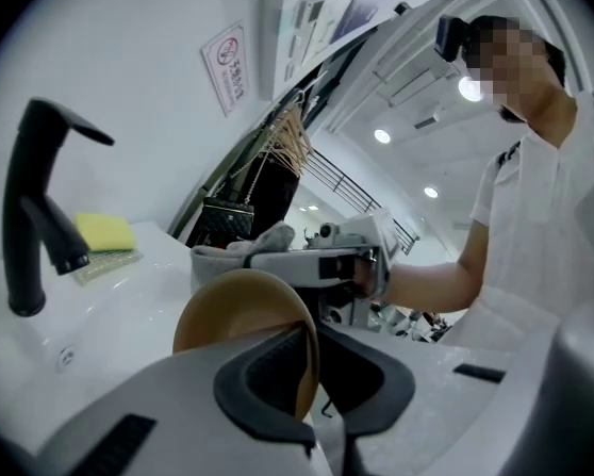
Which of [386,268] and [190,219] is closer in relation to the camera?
[386,268]

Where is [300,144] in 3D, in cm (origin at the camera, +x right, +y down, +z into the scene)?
(1.6, -52.5, 83.2)

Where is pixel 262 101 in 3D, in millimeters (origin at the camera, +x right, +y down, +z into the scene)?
(-139, -522, 511)

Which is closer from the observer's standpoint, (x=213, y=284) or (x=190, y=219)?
(x=213, y=284)

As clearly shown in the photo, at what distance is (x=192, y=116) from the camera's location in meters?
0.291

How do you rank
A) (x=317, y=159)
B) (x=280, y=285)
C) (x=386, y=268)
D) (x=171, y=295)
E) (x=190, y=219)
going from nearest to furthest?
1. (x=280, y=285)
2. (x=386, y=268)
3. (x=171, y=295)
4. (x=190, y=219)
5. (x=317, y=159)

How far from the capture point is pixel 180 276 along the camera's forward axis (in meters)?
0.290

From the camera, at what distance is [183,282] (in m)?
0.285

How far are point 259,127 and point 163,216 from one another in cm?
47.9

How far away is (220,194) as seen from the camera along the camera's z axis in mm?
588

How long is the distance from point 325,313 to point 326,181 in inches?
254.34

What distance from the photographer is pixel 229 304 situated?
0.118 m

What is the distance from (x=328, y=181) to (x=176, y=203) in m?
6.245

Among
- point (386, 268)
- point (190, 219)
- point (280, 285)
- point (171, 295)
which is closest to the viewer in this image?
point (280, 285)

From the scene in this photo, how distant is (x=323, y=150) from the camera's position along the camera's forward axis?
561.6cm

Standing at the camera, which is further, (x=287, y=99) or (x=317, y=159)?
(x=317, y=159)

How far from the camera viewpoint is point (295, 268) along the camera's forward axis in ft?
0.410

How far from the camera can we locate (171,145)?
29.2 centimetres

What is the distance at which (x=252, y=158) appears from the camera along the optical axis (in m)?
0.600

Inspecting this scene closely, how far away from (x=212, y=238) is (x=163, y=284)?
376 mm

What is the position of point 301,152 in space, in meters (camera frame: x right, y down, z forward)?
(0.023, -0.487, 0.861)

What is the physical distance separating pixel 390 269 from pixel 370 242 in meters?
0.038

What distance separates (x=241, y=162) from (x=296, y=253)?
59.4 centimetres
